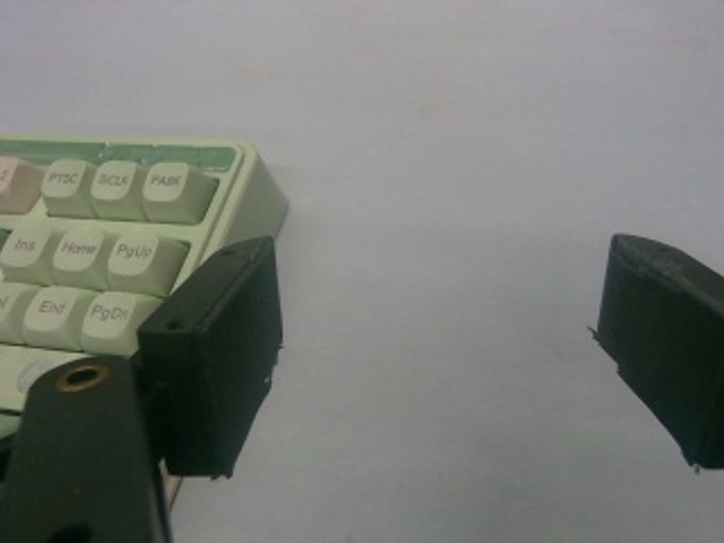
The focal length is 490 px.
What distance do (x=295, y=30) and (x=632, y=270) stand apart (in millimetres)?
258

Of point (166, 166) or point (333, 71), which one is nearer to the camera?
point (166, 166)

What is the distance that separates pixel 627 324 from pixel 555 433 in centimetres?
5.9

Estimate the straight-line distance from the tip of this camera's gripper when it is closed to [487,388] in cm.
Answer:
4.8

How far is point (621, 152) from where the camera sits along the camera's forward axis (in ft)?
0.626

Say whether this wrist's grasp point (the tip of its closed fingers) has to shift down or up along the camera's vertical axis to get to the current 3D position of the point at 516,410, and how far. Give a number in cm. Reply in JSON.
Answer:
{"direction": "down", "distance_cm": 3.4}

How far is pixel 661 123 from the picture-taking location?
7.73 inches

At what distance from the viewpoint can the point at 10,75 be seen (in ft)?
0.988

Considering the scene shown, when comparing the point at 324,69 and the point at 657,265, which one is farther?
the point at 324,69

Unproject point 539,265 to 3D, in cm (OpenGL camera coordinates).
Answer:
(6.2, 0.2, -16.7)

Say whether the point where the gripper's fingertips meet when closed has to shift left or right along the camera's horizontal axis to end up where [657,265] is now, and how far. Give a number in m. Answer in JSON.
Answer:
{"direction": "right", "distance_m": 0.032}

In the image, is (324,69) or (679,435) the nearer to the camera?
(679,435)

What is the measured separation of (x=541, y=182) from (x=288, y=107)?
5.01 inches

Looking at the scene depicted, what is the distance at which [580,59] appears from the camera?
230 mm

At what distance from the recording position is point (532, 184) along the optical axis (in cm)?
18.8

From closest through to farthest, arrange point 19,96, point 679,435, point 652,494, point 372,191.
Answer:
1. point 679,435
2. point 652,494
3. point 372,191
4. point 19,96

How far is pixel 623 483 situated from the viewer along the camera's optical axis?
12.3 centimetres

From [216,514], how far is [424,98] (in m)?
0.188

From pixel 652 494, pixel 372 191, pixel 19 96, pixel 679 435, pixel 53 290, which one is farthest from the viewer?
pixel 19 96

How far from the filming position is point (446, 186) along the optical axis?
0.196 m

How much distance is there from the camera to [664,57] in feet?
0.726

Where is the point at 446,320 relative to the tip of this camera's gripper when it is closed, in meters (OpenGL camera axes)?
(0.009, -0.010, -0.050)

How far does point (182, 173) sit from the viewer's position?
0.533 feet

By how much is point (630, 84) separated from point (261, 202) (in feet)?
0.565

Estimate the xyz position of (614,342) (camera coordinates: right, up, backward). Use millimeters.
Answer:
(49, -14, -92)

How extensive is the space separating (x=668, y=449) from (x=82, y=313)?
16.6 centimetres

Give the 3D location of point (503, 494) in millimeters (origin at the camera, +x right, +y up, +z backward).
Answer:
(38, -59, -127)
